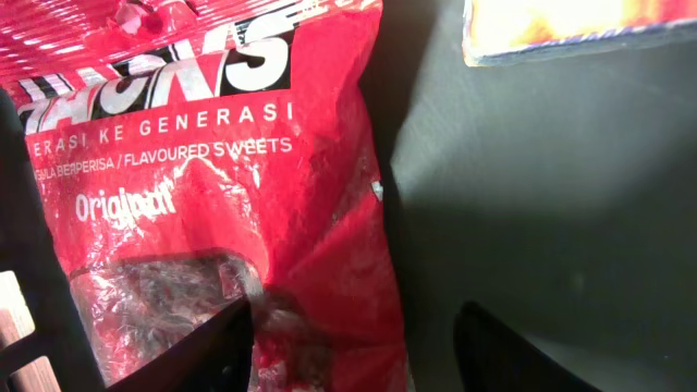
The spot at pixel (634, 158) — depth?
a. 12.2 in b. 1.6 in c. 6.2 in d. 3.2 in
d
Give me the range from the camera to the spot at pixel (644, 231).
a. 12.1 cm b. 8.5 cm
b
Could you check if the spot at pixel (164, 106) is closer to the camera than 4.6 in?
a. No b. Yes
b
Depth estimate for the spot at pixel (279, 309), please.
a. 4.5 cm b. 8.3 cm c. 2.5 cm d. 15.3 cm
b
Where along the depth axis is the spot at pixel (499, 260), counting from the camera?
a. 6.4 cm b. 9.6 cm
b
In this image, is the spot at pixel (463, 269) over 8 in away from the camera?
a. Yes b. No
b
